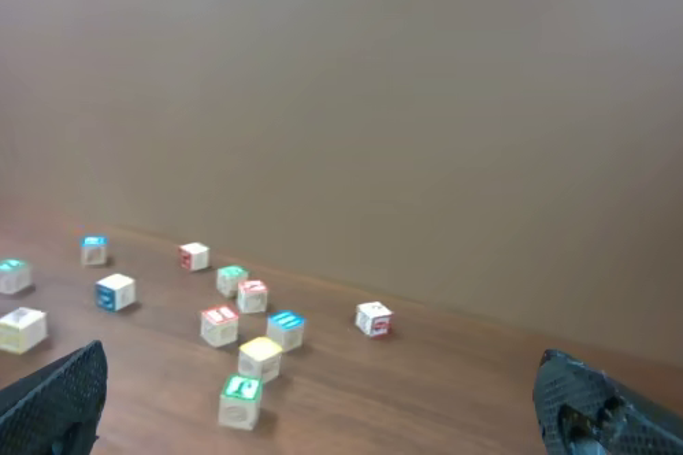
Teleop check — nudging the hand 100 millimetres forward, would it still be short of the yellow-faced cube located at (19, 329)?
Answer: yep
Depth of the yellow-topped cube located at (260, 351) from the viewer, in millimeters?
Answer: 424
What's the horizontal offset of the yellow-faced cube located at (19, 329) from the tool tip in this view, in millimeters? Count right as positive.
Answer: -284
